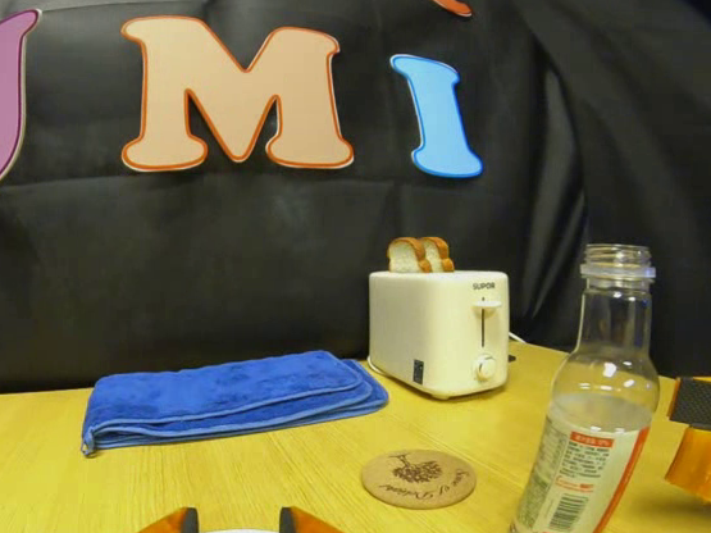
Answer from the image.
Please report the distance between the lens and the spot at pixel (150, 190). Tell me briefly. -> The spot at pixel (150, 190) has a depth from the camera of 0.506 meters.
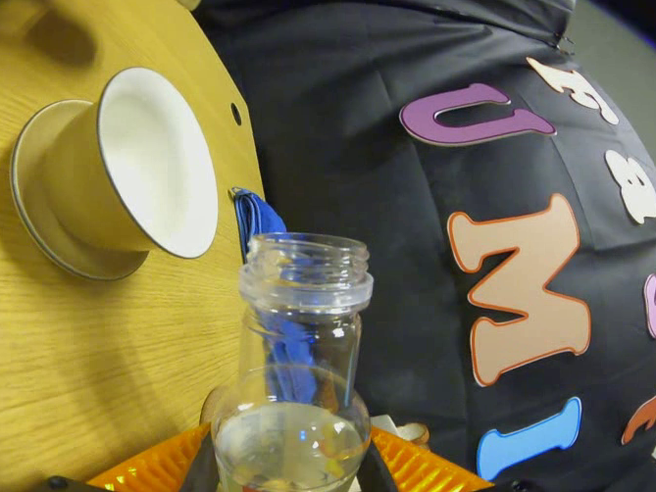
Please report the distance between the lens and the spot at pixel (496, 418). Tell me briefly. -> The spot at pixel (496, 418) has a depth from the camera of 0.473 meters.
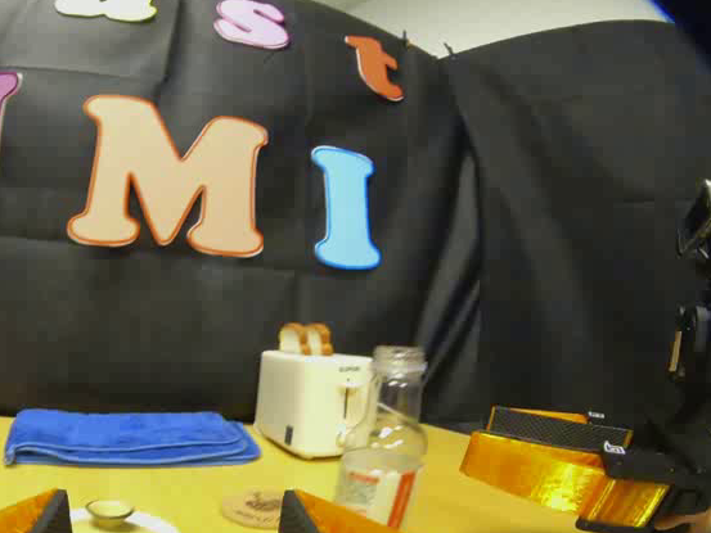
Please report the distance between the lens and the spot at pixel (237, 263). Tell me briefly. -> The spot at pixel (237, 263) has a depth from the camera of 0.702 meters.
